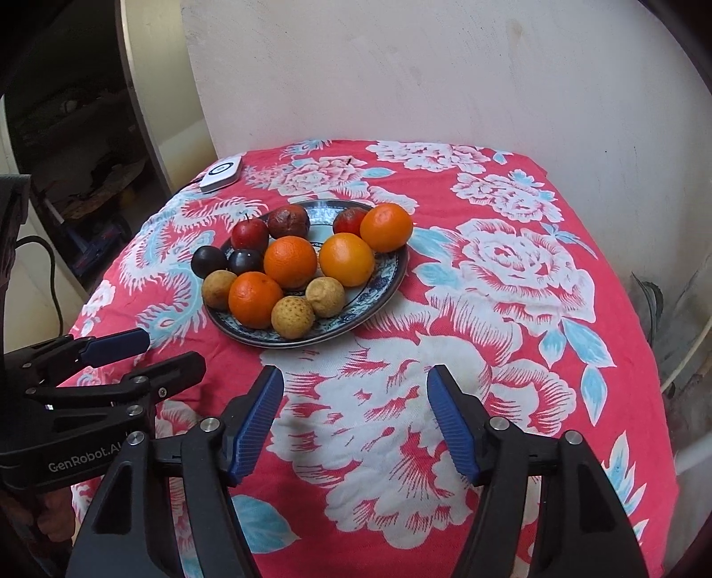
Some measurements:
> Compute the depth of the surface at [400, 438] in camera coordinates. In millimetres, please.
approximately 115 millimetres
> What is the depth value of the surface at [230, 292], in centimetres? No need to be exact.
approximately 15 centimetres
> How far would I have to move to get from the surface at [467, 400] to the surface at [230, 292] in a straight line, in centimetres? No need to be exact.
approximately 13 centimetres
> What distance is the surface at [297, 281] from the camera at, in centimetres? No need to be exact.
approximately 17 centimetres
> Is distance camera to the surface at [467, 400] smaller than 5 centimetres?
no
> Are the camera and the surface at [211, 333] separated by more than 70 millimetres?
yes
